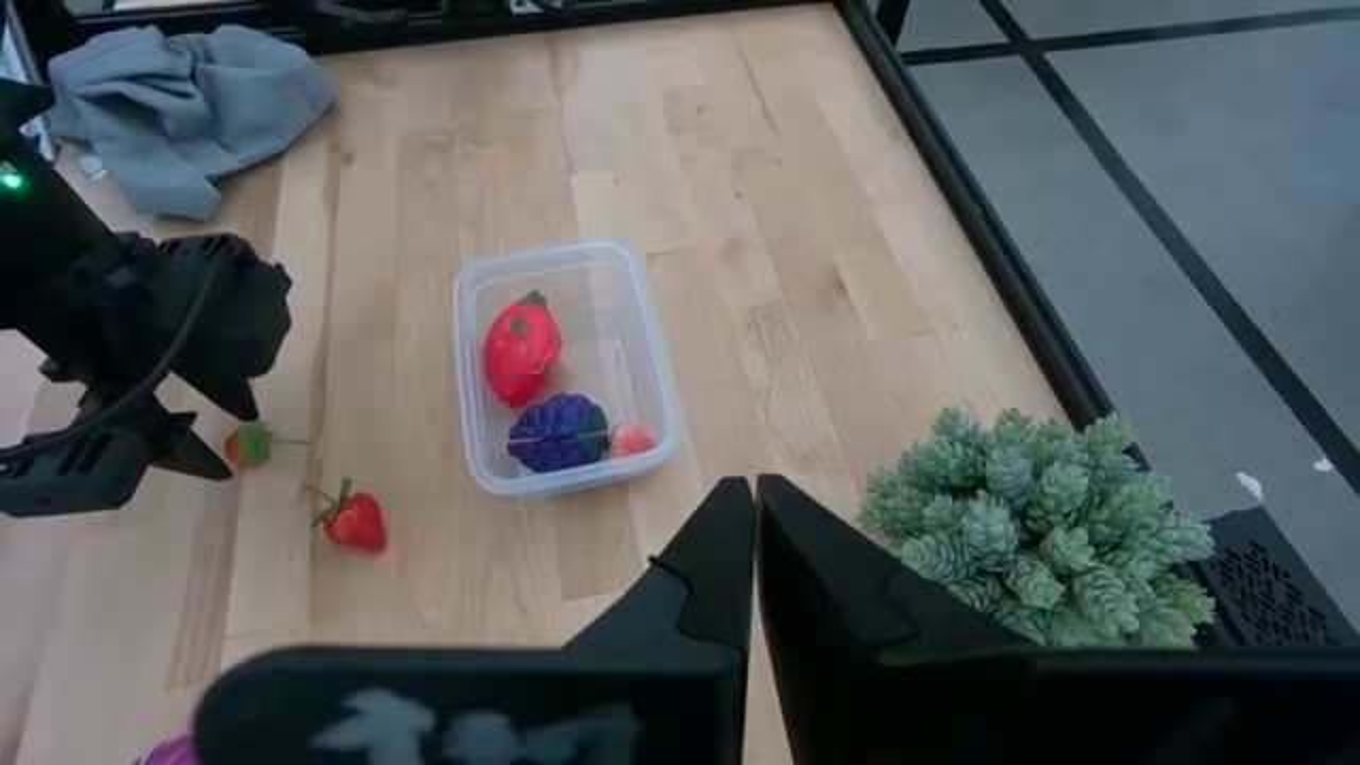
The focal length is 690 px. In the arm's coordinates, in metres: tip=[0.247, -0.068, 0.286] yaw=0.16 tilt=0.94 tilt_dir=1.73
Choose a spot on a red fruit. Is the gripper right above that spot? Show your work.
Red fruit: at (521, 351)
Going straight down, the gripper lands at: (699, 734)
Offset right in the picture ≈ -0.109 m
Offset up in the picture ≈ 0.208 m
Picture right, in the arm's axes = (cos(yaw), sin(yaw)) = (cos(0.16), sin(0.16)) = (0.987, 0.159)
Picture up, in the arm's axes = (-sin(yaw), cos(yaw)) = (-0.159, 0.987)
Move = offset right × picture right + offset up × picture up = -0.109 × (0.987, 0.159) + 0.208 × (-0.159, 0.987) = (-0.141, 0.188) m
Goal = tip + move = (0.247, -0.068) + (-0.141, 0.188) = (0.106, 0.120) m
Length of the move = √((-0.141)² + 0.188²) = 0.235 m
Lined up (within 0.02 m)? 0.235 ≥ 0.02, so no
